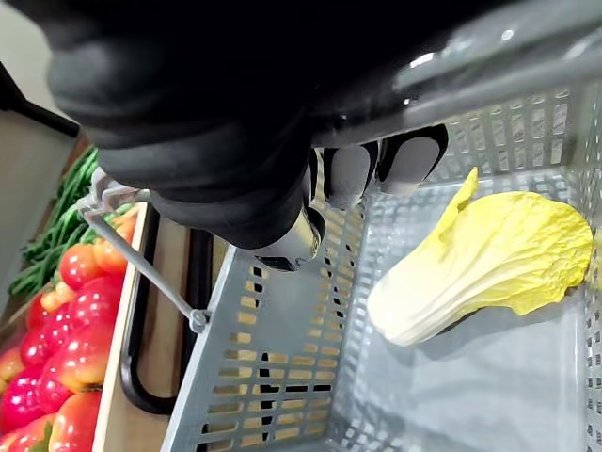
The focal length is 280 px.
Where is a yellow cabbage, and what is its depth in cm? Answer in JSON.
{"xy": [511, 250], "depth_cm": 22.1}
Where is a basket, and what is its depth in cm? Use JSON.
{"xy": [292, 372], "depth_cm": 28.7}
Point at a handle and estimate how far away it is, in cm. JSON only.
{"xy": [133, 395], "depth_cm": 27.2}
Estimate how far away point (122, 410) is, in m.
0.27
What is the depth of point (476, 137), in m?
0.28
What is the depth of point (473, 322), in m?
0.27
